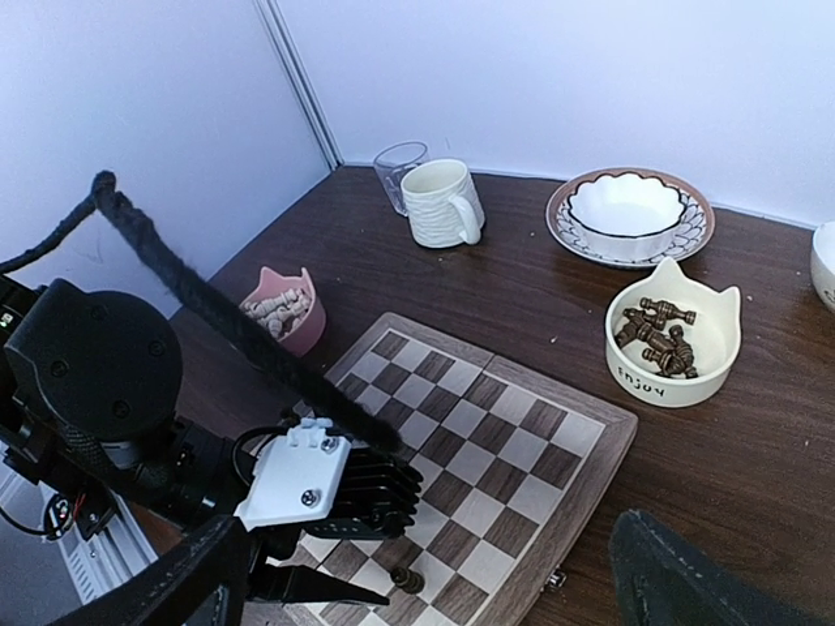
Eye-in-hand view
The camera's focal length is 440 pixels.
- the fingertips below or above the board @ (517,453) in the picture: below
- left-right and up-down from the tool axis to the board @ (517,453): 70 millimeters right; 147 millimeters down
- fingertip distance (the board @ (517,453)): 253 millimeters
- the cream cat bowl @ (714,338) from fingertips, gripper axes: 268 millimeters right; 79 millimeters down; 250 millimeters forward
